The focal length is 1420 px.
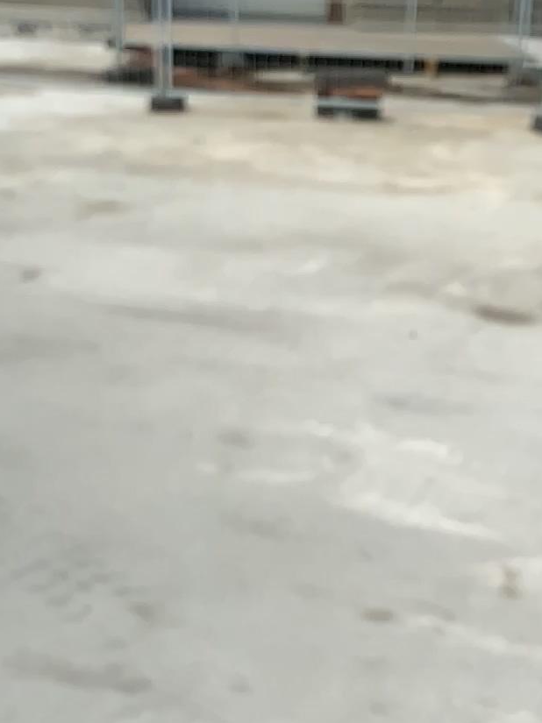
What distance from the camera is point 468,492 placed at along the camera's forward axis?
3.95 m

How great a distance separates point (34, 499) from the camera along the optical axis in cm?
382

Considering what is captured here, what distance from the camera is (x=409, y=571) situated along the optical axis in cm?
344

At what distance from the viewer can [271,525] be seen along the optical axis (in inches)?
146

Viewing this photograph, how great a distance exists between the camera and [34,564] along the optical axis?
3415 mm

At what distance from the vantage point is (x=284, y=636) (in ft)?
10.1
